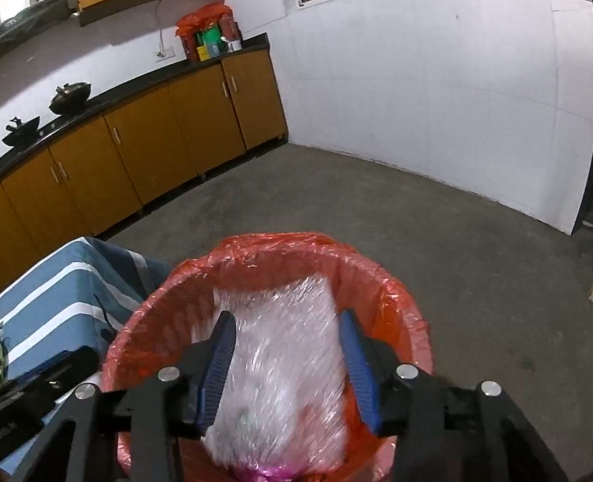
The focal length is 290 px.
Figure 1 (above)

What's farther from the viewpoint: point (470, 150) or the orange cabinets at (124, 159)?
Farther: the orange cabinets at (124, 159)

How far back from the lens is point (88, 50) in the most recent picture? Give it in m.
1.33 m or so.

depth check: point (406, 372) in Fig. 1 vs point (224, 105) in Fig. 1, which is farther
Point (224, 105) in Fig. 1 is deeper.

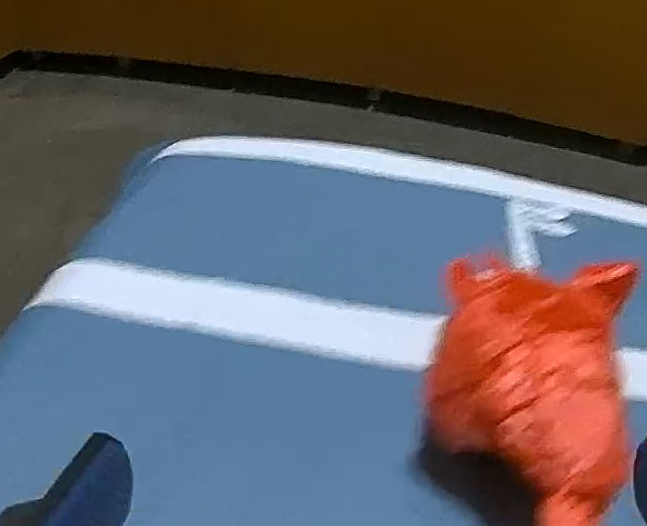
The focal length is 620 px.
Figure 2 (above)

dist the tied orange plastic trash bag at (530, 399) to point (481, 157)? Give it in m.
About 1.35 m, straight-line.

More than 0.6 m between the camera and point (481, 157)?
Yes

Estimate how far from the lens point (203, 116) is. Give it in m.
It's roughly 1.50 m from the lens.

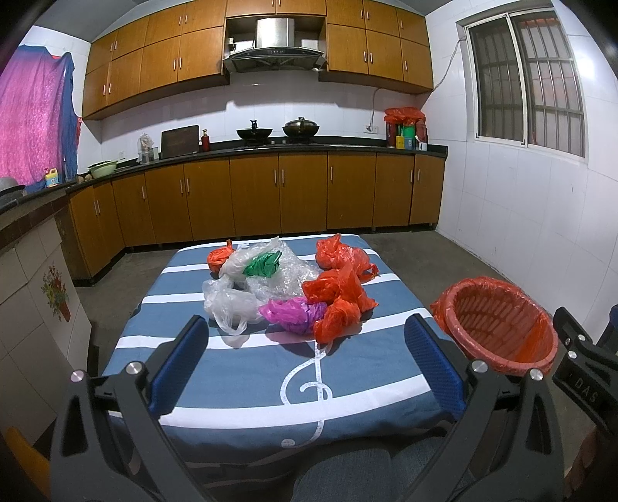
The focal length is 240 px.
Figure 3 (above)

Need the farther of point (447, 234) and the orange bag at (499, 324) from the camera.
point (447, 234)

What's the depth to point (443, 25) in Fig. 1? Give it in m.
It's about 0.81 m away.

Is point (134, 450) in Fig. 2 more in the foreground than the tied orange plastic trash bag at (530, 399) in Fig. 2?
No

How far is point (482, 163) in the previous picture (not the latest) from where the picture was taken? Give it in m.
Roughly 1.41 m from the viewpoint.

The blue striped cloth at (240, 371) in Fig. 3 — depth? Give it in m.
Roughly 0.27 m.

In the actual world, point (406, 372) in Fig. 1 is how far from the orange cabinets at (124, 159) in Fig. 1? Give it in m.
~1.78 m

